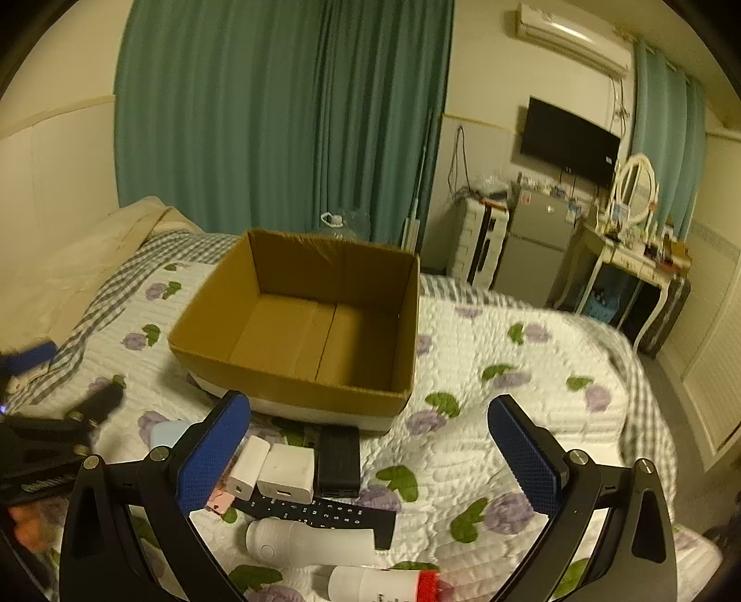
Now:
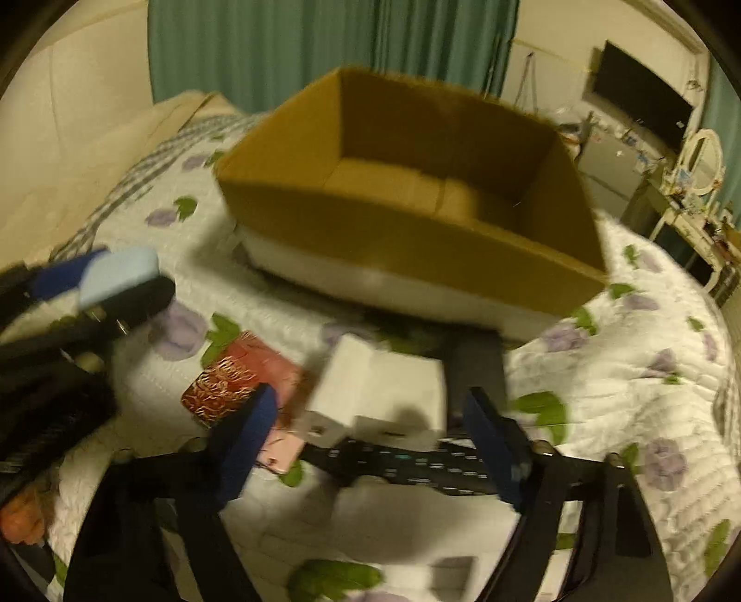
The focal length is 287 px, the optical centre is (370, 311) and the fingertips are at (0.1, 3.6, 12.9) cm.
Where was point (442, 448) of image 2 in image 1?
[317, 502]
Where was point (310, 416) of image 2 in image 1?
[233, 480]
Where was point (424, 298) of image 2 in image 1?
[300, 412]
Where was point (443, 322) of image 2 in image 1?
[321, 423]
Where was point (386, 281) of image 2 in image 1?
[273, 405]
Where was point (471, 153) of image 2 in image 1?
[353, 286]
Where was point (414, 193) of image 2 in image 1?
[309, 329]
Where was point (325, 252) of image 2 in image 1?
[235, 389]
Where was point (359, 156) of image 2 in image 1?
[272, 293]
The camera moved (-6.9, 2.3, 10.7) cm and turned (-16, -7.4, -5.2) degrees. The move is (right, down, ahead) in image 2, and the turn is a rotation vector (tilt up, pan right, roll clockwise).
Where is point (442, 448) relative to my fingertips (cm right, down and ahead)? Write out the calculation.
Same point in image 1: (317, 502)
Lens distortion: too large to triangulate
Estimated depth: about 14.8 cm
Right of the camera: about 4.2 cm
Down from the camera: about 7.9 cm
From the fingertips = (right, down, depth) - fingertips = (4.2, 7.9, 14.8) - (0.1, 3.6, 12.9) = (4.1, 4.3, 1.9) cm
Between the fingers? no
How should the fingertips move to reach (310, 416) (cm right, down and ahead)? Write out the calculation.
Same point in image 1: (233, 480)
Lens distortion: too large to triangulate
Estimated depth: about 12.1 cm
Right of the camera: about -2.7 cm
Down from the camera: about 4.7 cm
From the fingertips = (right, down, depth) - fingertips = (-2.7, 4.7, 12.1) - (0.1, 3.6, 12.9) = (-2.8, 1.1, -0.8) cm
Between the fingers? maybe
